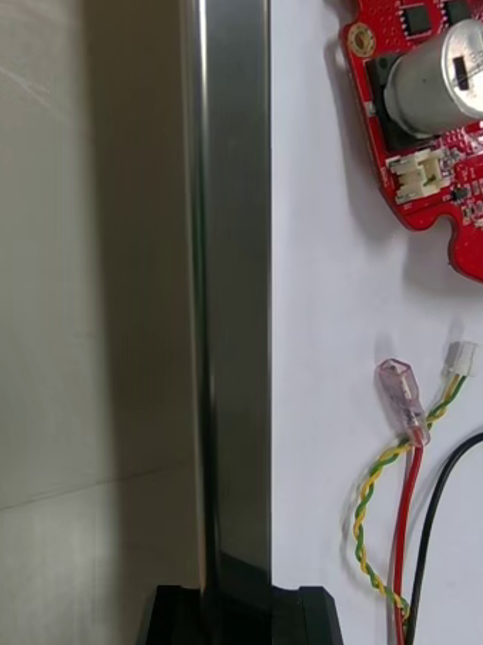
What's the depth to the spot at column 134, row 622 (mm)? The depth of the spot at column 134, row 622 is 124 millimetres.
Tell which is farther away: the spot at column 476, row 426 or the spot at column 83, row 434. Comparing the spot at column 83, row 434 and the spot at column 476, row 426, the more distant object is the spot at column 476, row 426.
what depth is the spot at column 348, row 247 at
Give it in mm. The camera sees the spot at column 348, row 247 at a depth of 125 millimetres.
